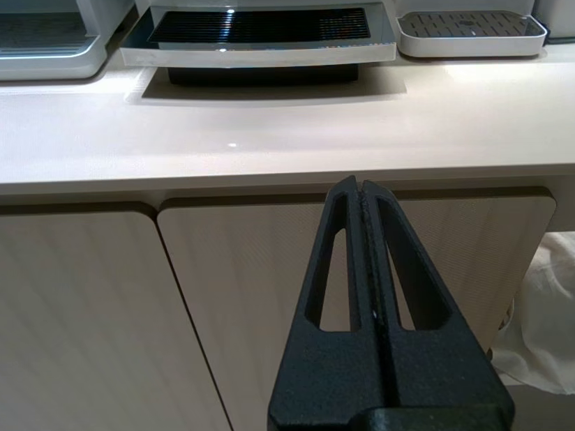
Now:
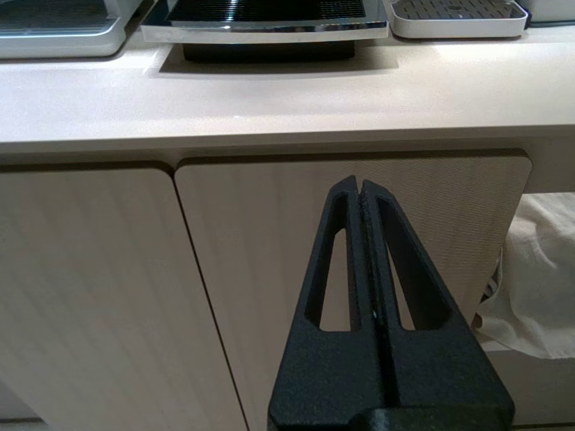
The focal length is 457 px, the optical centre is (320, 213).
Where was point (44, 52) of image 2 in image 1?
[16, 75]
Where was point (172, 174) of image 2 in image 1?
[154, 217]
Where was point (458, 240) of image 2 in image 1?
[472, 281]
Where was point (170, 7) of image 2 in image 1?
[155, 24]
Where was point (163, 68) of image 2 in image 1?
[147, 93]
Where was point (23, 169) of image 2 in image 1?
out of view
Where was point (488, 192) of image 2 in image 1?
[506, 233]
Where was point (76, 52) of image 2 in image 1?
[51, 75]
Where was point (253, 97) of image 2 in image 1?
[246, 128]
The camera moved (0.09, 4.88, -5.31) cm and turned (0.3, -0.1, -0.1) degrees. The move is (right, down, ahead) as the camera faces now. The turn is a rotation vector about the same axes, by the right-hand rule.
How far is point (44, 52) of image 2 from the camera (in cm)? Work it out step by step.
Same point in image 1: (16, 75)
Lens distortion: small
Corrected for the turn = (16, 75) rotated by (-0.3, 0.1, 0.1) degrees = (18, 77)
Parallax in x = 18 - 44 = -26 px
Pixels from centre = 18 - 320 = -302 px
Depth = (focal length * move right - pixels from centre * move ahead) / parallax = (457 * 0.09 - (-302) * (-5.31)) / (-26) = (41.13 - 1603.62) / (-26) = -1562.49 / (-26) = 60.1 cm
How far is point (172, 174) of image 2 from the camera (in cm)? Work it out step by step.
Same point in image 1: (154, 217)
Lens distortion: small
Corrected for the turn = (154, 217) rotated by (-0.3, 0.1, 0.1) degrees = (155, 219)
Parallax in y = 219 - 174 = 45 px
Pixels from centre = 219 - 213 = 6 px
Depth = (focal length * move down - pixels from centre * move ahead) / parallax = (457 * 4.88 - 6 * (-5.31)) / 45 = (2230.16 - (-31.86)) / 45 = 2262.02 / 45 = 50.3 cm
